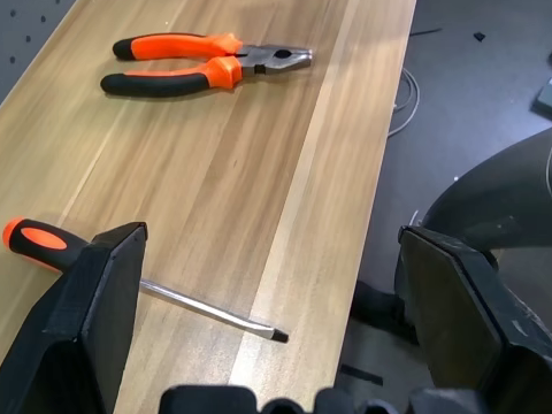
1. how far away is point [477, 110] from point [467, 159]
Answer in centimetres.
That's roughly 14.3 centimeters.
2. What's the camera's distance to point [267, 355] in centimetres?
24.5 centimeters, roughly.
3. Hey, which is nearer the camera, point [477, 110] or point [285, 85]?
Point [285, 85].
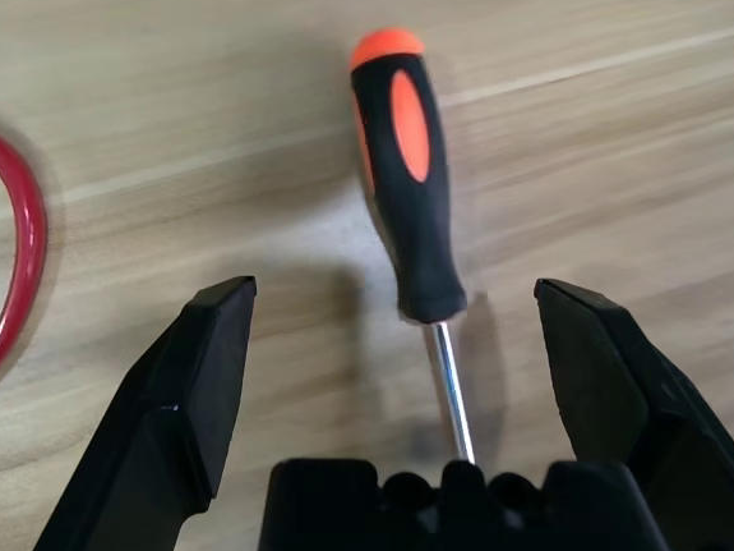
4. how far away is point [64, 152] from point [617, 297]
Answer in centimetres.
That's roughly 18.6 centimeters.
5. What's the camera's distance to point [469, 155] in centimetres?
16.8 centimeters, roughly.
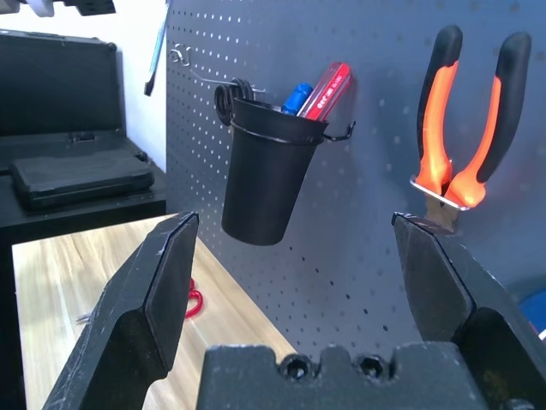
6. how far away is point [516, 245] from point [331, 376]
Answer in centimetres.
That's roughly 22.9 centimeters.
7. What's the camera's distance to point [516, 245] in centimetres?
22.6 centimeters, roughly.
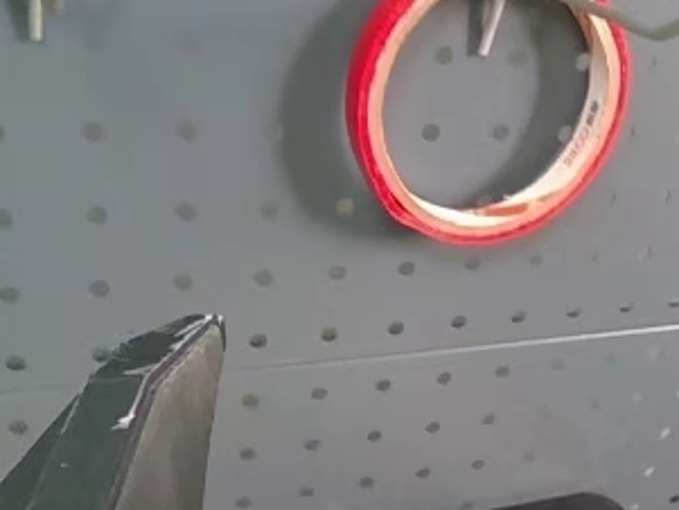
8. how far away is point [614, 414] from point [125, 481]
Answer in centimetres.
That's roughly 32.3 centimeters.
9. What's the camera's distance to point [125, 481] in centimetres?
8.7 centimeters, roughly.
